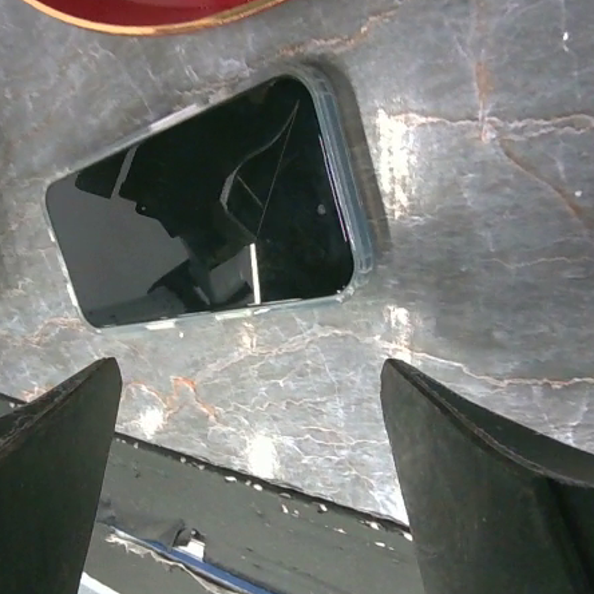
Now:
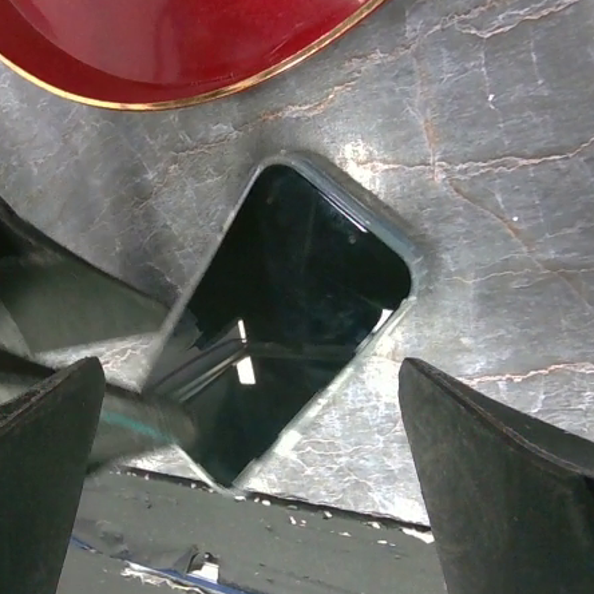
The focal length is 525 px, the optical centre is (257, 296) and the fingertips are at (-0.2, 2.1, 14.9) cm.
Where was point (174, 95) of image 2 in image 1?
[178, 18]
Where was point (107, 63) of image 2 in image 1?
out of view
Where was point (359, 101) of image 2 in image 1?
[397, 35]
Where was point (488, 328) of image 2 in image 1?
[528, 323]
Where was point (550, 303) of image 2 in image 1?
out of view
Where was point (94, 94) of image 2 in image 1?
[93, 16]
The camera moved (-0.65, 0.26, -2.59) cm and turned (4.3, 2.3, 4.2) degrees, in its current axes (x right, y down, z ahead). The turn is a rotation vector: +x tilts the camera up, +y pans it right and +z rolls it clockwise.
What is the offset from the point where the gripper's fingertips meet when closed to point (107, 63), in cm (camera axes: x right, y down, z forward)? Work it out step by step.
Same point in image 1: out of view, so can't triangulate
Depth by eye ≈ 21.7 cm
Right of the camera = (x - centre x) * depth / focal length = (107 - 257) * 21.7 / 525 = -6.2 cm
Down from the camera = (y - centre y) * depth / focal length = (63 - 296) * 21.7 / 525 = -9.6 cm
Offset = (right, down, depth) - fingertips = (-6.2, -9.6, 21.7) - (-0.2, 2.1, 14.9) = (-6.0, -11.7, 6.8) cm
Between the fingers? no
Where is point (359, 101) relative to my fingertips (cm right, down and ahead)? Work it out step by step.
Same point in image 1: (397, 35)
Lens distortion: small
With the camera's turn undone = (397, 35) rotated by (-4.3, -2.3, -4.2) degrees = (353, 76)
Disparity in y = 76 - 101 = -25 px
Pixels from centre = 76 - 296 = -220 px
Depth = (focal length * move down - pixels from centre * move ahead) / disparity = (525 * 0.26 - (-220) * (-2.59)) / (-25) = (136.5 - 569.8) / (-25) = -433.3 / (-25) = 17.3 cm
Right of the camera = (x - centre x) * depth / focal length = (359 - 257) * 17.3 / 525 = 3.4 cm
Down from the camera = (y - centre y) * depth / focal length = (101 - 296) * 17.3 / 525 = -6.4 cm
Offset = (right, down, depth) - fingertips = (3.4, -6.4, 17.3) - (-0.2, 2.1, 14.9) = (3.6, -8.5, 2.4) cm
Between the fingers? no
